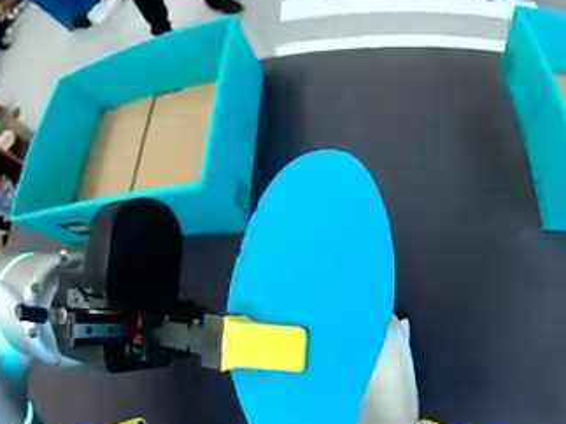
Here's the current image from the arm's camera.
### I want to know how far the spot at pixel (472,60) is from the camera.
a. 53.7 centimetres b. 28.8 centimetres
a

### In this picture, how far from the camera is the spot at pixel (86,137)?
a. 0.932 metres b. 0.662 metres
b

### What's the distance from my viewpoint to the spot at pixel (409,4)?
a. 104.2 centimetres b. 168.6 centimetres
b

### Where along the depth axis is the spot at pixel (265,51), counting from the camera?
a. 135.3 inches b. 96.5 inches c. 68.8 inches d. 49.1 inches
c

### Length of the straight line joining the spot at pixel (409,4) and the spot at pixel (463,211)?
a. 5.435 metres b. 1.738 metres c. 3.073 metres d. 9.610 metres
b

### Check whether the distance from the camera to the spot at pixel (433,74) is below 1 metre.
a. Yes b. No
a

